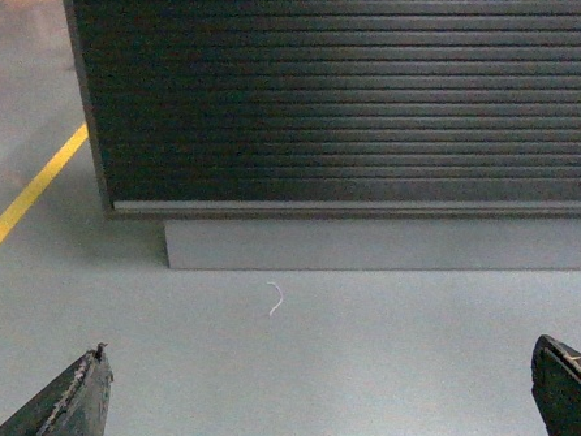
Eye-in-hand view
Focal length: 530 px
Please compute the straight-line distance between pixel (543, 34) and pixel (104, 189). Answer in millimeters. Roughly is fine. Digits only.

766

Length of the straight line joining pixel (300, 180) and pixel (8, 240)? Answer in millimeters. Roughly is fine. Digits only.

742

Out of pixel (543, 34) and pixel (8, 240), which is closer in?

pixel (543, 34)

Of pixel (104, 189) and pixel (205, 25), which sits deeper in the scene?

pixel (104, 189)

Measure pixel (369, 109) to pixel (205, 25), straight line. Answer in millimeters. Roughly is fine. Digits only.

292

